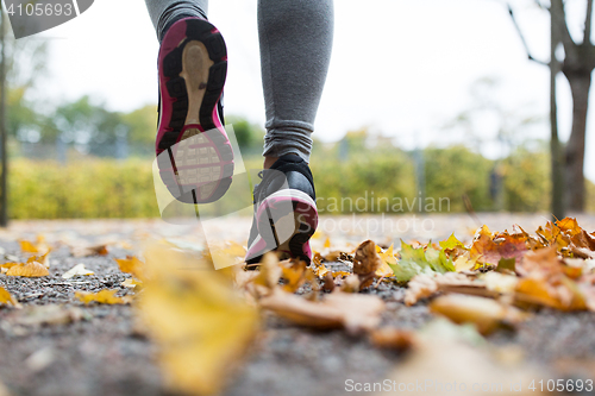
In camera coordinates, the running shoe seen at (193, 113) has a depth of 26.9 in.
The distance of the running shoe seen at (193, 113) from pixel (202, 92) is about 1.3 in.
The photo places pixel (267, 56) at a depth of 28.7 in.
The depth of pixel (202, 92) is 26.6 in.
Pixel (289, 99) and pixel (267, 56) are 2.8 in apart.
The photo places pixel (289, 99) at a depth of 28.5 in.
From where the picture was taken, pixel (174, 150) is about 27.3 in away.
